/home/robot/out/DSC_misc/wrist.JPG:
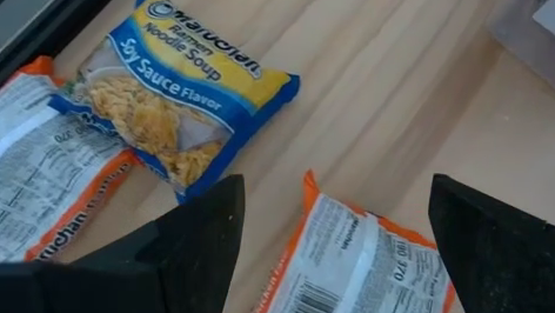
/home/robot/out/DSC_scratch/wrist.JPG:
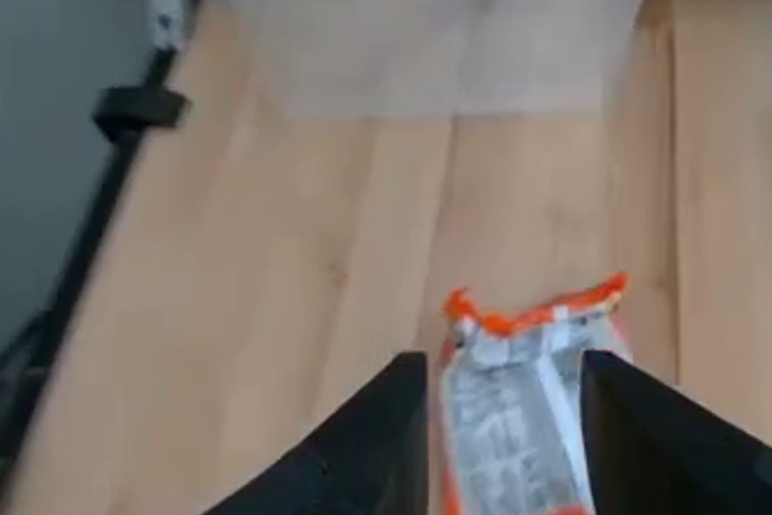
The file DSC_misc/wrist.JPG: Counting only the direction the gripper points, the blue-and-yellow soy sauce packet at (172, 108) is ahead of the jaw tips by 129 millimeters.
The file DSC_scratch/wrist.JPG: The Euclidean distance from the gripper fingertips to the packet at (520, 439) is 248 millimeters.
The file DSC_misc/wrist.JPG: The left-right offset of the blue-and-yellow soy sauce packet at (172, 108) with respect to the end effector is 95 millimeters to the left.
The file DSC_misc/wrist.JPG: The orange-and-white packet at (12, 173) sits 237 millimeters from the gripper's fingertips.
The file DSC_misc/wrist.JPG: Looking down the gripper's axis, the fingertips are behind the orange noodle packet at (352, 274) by 82 millimeters.
